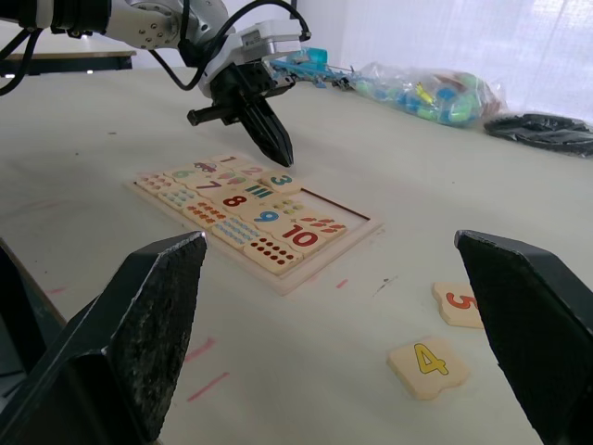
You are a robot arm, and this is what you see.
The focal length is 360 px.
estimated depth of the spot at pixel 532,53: 0.752 meters.
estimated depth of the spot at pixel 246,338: 0.191 meters.
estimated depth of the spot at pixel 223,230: 0.272 meters.
